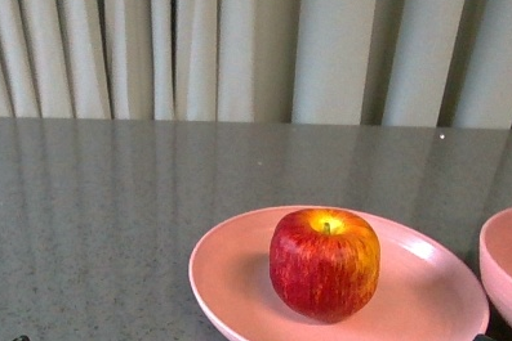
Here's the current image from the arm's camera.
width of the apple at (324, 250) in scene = 6.7 cm
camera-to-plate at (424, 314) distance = 34.4 cm
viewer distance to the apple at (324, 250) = 30.2 cm
